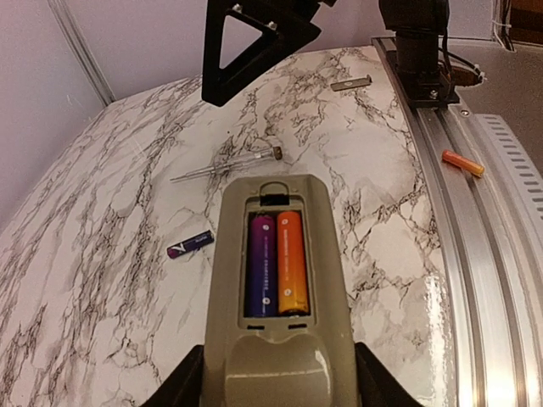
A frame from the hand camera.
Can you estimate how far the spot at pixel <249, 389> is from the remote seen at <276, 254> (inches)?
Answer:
My estimate is 2.0 in.
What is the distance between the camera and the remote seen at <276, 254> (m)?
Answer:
The camera is 0.104 m from the remote seen at <276, 254>.
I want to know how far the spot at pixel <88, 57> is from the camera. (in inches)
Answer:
Maybe 23.7 in.
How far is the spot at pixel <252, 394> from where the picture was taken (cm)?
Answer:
About 6.7 cm.
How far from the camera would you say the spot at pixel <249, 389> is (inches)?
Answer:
Roughly 2.7 in.
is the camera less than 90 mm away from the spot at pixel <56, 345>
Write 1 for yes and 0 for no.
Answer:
0
